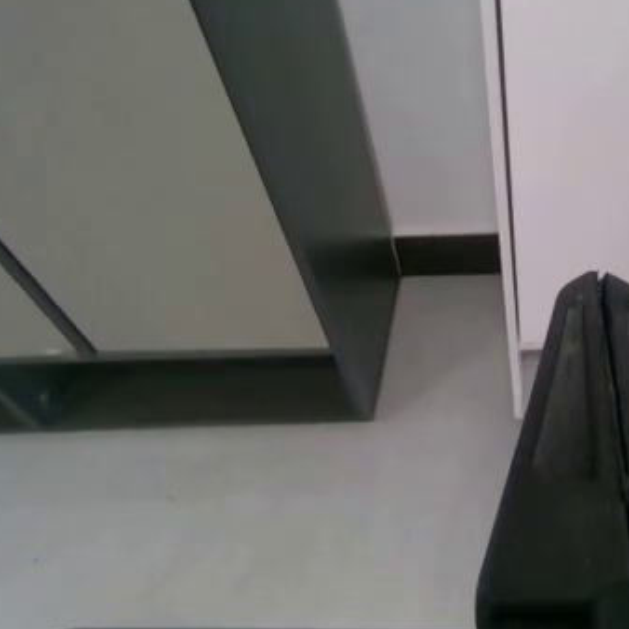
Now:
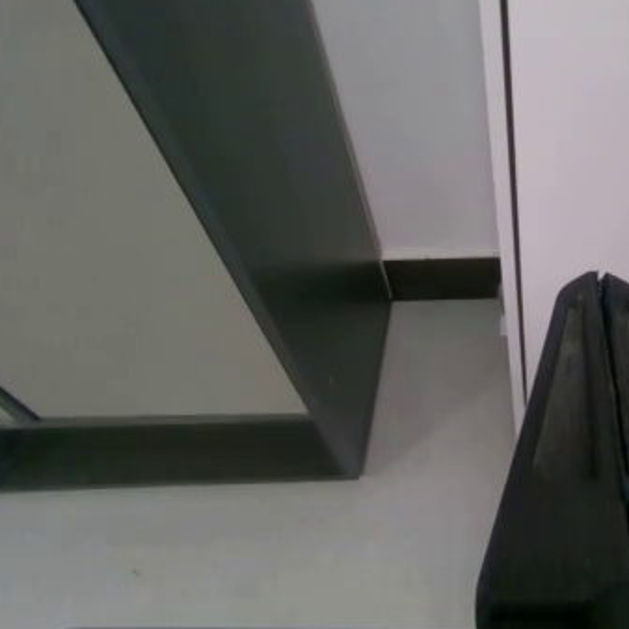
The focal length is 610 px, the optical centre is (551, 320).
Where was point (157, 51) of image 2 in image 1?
[230, 17]
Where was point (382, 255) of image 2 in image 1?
[393, 232]
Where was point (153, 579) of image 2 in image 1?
[188, 505]
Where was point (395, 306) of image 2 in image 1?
[403, 281]
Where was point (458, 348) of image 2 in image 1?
[461, 316]
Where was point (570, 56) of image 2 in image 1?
[548, 16]
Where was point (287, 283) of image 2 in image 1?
[316, 228]
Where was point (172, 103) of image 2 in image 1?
[238, 58]
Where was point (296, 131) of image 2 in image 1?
[326, 105]
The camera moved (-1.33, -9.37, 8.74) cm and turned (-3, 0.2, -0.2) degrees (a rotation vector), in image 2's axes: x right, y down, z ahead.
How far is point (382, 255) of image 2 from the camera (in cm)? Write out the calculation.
In image 1: (393, 232)
Lens distortion: small
Without the rotation = (393, 232) rotated by (3, -0.2, 0.2) degrees = (390, 198)
Shift in y = 198 - 255 = -57 px
Pixels from centre = 198 - 320 = -122 px
Depth = (focal length × move down - pixels from centre × move ahead) / shift = (610 × (-9.37) - (-122) × 8.74) / (-57) = (-5715.7 - (-1066.28)) / (-57) = -4649.42 / (-57) = 81.6 cm
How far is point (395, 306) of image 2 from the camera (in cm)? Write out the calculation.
In image 1: (403, 281)
Lens distortion: small
Without the rotation = (403, 281) rotated by (3, -0.2, 0.2) degrees = (400, 248)
Shift in y = 248 - 306 = -58 px
Pixels from centre = 248 - 320 = -72 px
Depth = (focal length × move down - pixels from centre × move ahead) / shift = (610 × (-9.37) - (-72) × 8.74) / (-58) = (-5715.7 - (-629.28)) / (-58) = -5086.42 / (-58) = 87.7 cm
